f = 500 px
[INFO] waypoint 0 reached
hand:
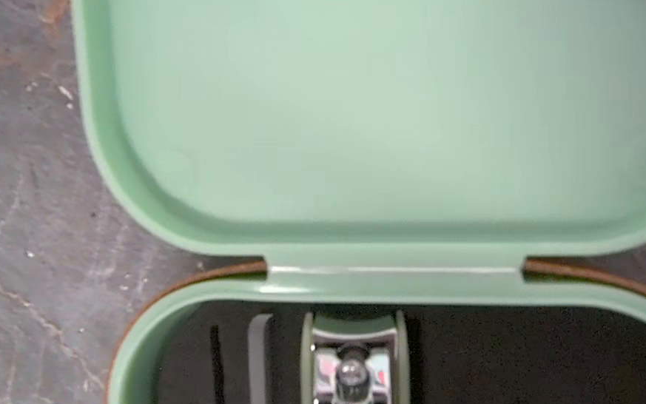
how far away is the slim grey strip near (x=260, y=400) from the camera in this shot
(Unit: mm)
102
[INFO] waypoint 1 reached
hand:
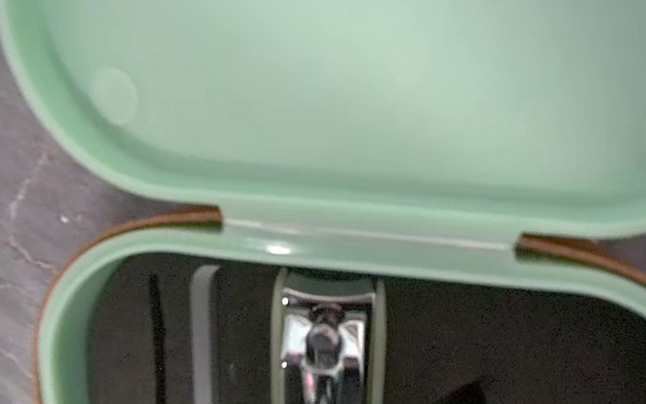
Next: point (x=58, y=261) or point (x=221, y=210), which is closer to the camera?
point (x=221, y=210)
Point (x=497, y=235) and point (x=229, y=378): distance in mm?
52
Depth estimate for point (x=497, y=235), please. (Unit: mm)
72
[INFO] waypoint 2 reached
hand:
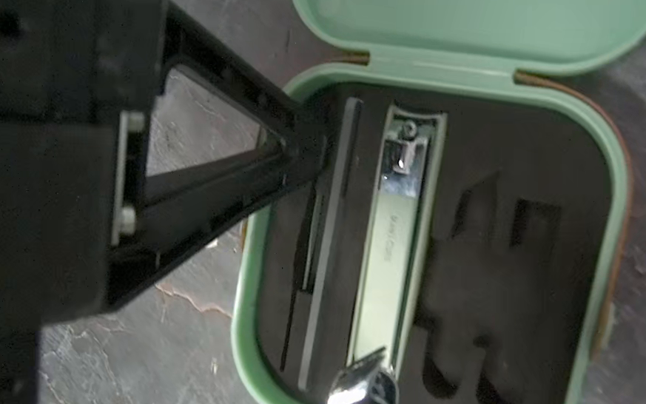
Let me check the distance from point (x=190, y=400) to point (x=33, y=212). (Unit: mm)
145
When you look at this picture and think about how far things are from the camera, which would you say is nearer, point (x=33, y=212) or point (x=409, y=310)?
point (x=33, y=212)
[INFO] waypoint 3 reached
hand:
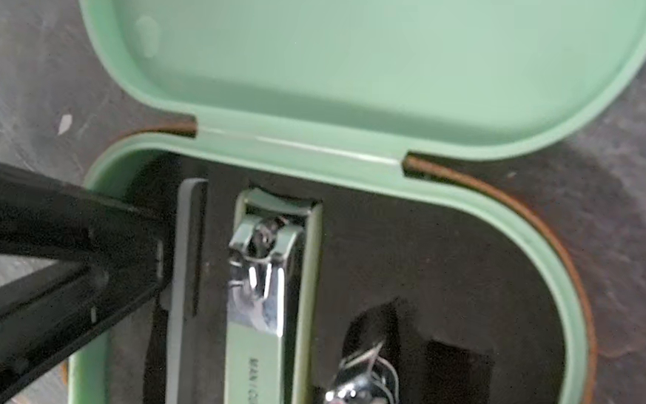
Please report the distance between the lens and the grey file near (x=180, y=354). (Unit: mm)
112
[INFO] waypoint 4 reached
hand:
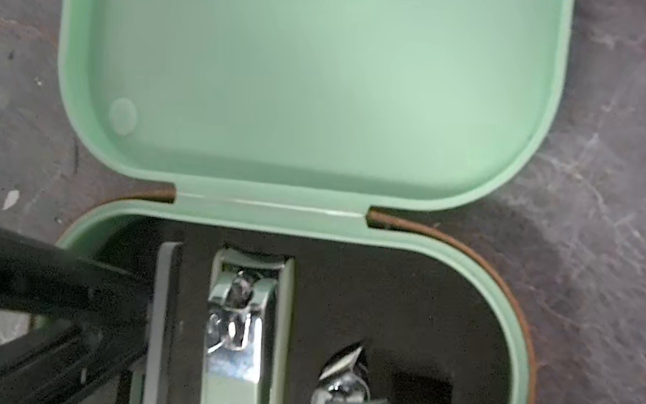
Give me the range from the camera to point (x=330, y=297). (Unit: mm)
107
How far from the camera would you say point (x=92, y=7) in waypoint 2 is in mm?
71
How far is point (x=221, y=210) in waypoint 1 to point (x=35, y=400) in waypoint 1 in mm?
73
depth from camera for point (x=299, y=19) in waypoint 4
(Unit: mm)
116
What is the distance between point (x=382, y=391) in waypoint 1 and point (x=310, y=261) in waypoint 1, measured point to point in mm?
28
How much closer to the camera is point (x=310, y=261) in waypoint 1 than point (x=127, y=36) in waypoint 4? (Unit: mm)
59
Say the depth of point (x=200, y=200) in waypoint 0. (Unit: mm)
98
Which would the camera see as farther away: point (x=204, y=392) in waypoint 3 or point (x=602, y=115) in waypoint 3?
point (x=204, y=392) in waypoint 3
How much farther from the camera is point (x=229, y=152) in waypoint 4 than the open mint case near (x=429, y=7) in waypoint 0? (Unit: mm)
38
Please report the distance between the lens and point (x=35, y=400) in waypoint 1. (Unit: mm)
113
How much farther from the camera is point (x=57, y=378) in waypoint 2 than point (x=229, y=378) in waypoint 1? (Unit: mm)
142
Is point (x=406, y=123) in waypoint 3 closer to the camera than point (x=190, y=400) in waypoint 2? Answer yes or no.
Yes
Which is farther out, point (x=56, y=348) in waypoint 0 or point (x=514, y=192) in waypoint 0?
point (x=56, y=348) in waypoint 0
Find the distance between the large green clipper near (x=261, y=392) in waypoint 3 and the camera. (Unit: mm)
101
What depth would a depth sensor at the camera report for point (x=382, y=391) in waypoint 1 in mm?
84
